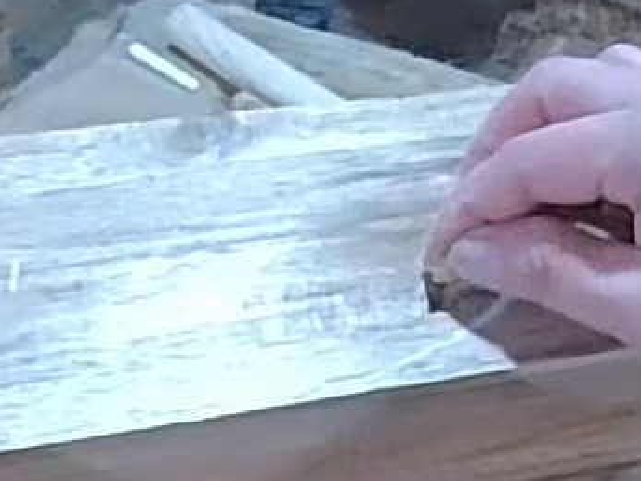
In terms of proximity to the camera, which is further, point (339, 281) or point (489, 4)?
point (489, 4)

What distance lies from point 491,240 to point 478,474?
0.08 m

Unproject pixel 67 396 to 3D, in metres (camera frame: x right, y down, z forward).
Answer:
(-0.058, 0.036, 0.302)

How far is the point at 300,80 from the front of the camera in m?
1.11

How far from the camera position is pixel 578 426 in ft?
1.13

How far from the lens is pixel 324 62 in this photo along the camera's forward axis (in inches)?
46.31

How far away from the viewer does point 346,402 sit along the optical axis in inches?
12.28

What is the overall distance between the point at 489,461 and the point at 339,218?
80 millimetres

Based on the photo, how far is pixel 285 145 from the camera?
35.9 centimetres

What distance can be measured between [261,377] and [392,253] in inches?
2.00

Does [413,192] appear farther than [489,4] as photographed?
No

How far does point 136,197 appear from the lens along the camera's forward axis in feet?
1.13

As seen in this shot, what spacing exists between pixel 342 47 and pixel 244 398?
97.6 centimetres

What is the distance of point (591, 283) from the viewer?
0.29 metres

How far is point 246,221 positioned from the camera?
34.1cm

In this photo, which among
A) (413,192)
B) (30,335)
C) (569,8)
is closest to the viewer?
(30,335)

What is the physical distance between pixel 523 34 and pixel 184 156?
2.15 meters

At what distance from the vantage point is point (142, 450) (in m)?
0.31

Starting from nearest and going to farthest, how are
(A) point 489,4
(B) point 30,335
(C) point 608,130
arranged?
1. (C) point 608,130
2. (B) point 30,335
3. (A) point 489,4

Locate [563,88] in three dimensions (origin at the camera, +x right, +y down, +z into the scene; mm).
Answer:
(60, -38, 312)

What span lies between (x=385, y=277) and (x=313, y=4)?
1.87 meters

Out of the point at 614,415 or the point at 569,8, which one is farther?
the point at 569,8

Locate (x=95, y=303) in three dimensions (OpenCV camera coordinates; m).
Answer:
(-0.055, 0.016, 0.321)
